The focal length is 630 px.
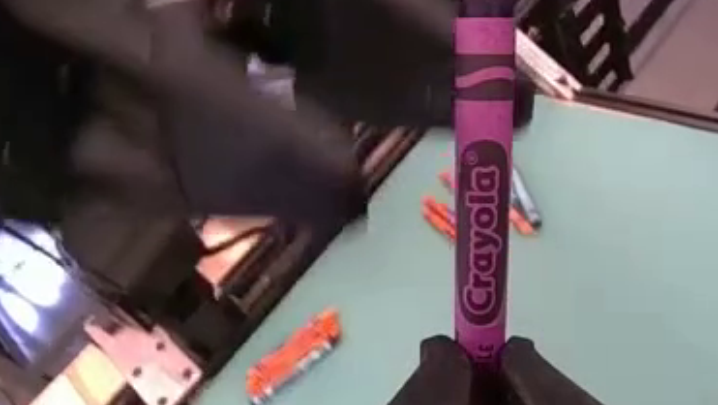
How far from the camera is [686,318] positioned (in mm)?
386

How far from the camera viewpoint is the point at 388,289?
1.700 feet

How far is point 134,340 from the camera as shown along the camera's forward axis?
0.574 metres

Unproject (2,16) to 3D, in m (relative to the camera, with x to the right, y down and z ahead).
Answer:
(-0.063, -0.033, 0.122)

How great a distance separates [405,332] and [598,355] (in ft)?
0.491

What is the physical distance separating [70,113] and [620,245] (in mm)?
403

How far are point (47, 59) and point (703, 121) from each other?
19.34 inches

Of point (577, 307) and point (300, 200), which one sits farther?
point (577, 307)

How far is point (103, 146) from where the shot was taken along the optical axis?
0.442 feet

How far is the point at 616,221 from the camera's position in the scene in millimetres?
462

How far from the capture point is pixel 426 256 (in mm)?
522

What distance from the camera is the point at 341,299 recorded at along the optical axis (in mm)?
534

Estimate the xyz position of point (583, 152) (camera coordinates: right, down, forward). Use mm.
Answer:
(191, -43, 523)

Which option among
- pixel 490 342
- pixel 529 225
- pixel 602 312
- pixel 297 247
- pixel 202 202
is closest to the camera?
pixel 490 342

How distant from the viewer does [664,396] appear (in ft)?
1.179

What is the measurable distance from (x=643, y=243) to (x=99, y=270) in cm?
39.8

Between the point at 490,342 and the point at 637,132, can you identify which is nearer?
the point at 490,342

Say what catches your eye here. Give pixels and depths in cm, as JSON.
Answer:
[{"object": "purple crayon", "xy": [478, 239], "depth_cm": 10.5}]
